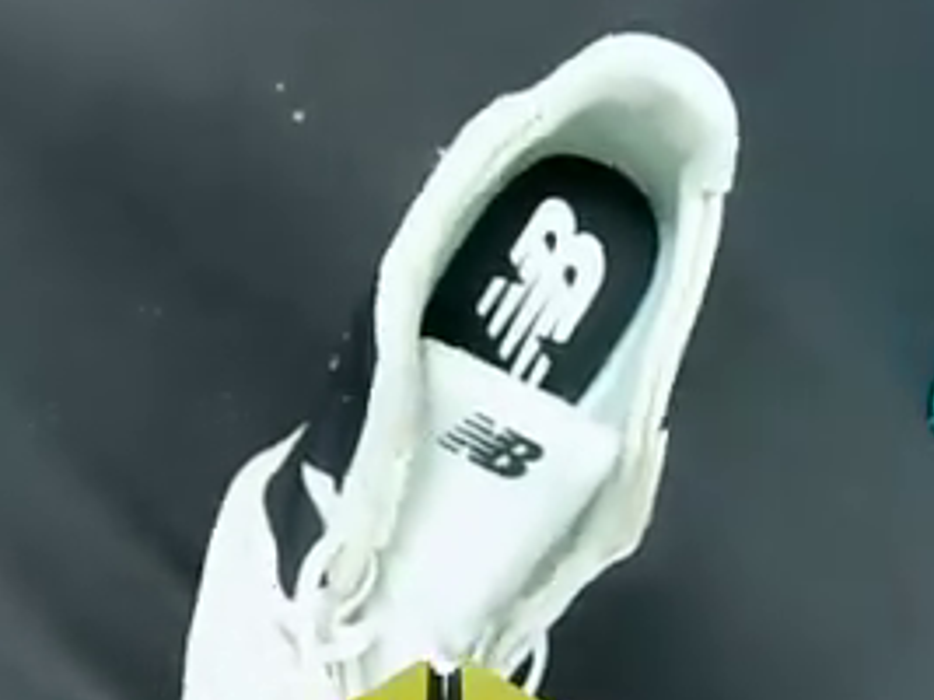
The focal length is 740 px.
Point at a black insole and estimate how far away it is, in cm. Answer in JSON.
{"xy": [540, 292], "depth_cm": 23.0}
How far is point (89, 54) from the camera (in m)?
0.254
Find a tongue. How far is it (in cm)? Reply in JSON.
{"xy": [508, 460], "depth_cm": 16.8}
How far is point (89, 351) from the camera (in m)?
0.258
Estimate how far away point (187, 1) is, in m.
0.257
